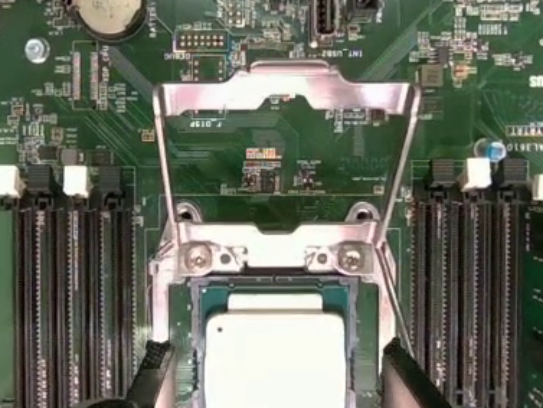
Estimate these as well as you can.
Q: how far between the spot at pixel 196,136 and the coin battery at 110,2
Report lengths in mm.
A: 48
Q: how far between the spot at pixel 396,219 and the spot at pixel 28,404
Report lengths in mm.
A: 128
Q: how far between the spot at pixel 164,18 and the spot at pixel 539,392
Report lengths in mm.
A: 157
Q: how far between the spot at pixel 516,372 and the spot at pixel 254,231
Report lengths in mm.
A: 92
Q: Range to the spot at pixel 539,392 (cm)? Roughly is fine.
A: 17
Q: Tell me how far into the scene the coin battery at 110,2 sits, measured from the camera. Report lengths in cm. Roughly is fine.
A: 17
